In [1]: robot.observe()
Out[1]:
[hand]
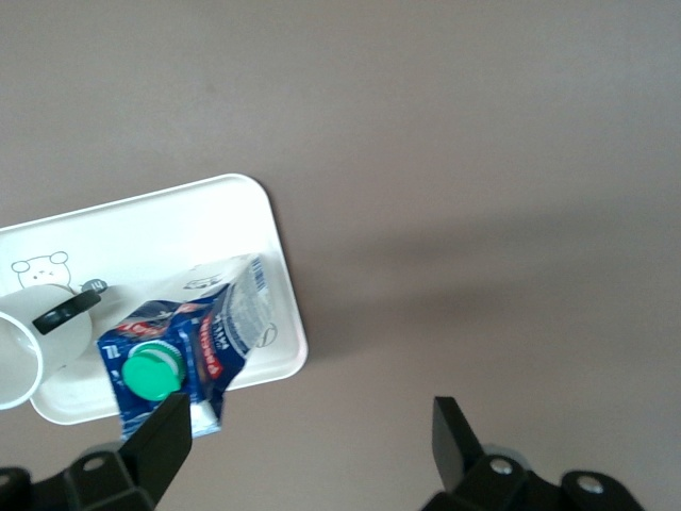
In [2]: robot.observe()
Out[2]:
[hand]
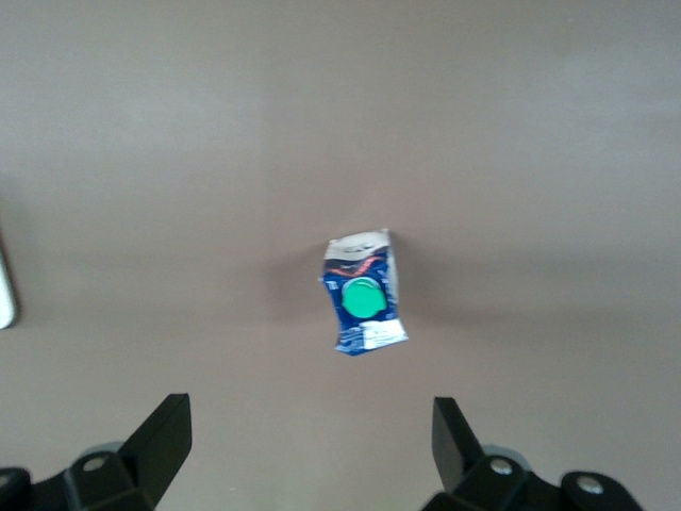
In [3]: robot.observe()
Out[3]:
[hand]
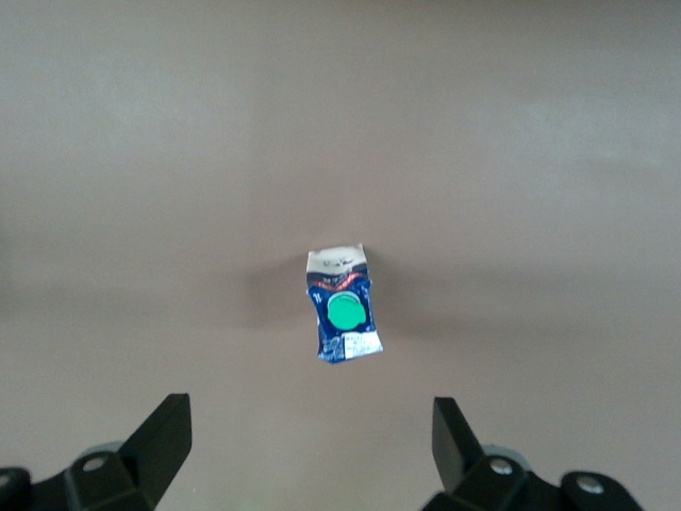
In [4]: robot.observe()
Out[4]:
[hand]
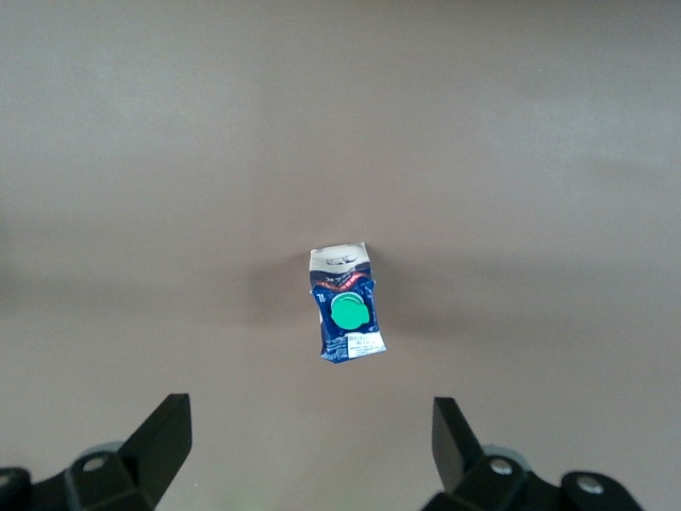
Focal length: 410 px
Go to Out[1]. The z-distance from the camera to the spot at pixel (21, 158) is 39.6 centimeters.
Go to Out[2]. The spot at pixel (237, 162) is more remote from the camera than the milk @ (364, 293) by 17.4 centimeters.
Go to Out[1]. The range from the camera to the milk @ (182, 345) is 24.1 centimeters.
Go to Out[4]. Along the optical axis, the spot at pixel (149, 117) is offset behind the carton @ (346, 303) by 13.8 centimeters.
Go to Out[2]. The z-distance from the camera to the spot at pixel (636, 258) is 51.3 centimeters.
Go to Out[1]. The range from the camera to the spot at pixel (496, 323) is 44.2 centimeters.
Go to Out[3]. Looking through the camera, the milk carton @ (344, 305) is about 37.9 centimeters away.
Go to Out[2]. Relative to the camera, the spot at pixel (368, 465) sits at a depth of 60.9 centimeters.
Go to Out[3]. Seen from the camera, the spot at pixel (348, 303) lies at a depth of 37.7 centimeters.
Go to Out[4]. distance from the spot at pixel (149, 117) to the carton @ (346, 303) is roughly 35.9 centimeters
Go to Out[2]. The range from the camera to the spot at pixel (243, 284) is 55.5 centimeters.
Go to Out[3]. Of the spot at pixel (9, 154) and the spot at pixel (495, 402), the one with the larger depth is the spot at pixel (495, 402).
